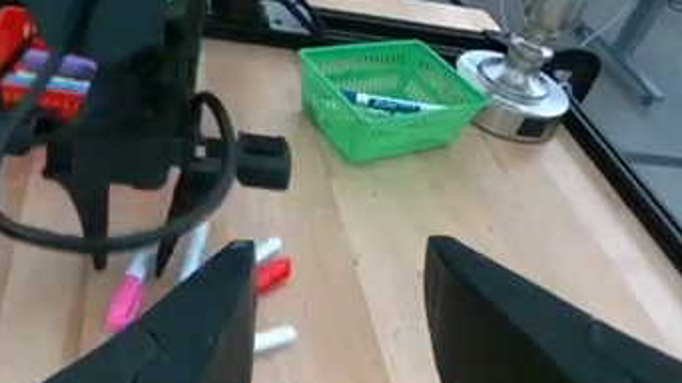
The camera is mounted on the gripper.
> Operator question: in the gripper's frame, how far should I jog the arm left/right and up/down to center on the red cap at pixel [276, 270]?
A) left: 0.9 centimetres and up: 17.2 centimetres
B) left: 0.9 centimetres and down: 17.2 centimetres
B
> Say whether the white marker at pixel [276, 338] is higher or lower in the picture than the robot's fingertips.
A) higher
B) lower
B
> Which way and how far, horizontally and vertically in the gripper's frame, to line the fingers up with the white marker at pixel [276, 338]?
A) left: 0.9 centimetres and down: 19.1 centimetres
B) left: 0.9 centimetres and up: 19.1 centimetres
A
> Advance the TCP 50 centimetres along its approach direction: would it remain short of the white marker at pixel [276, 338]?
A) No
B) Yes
A
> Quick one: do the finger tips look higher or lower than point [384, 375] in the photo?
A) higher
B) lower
A
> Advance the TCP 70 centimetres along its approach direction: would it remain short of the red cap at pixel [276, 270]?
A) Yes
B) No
B
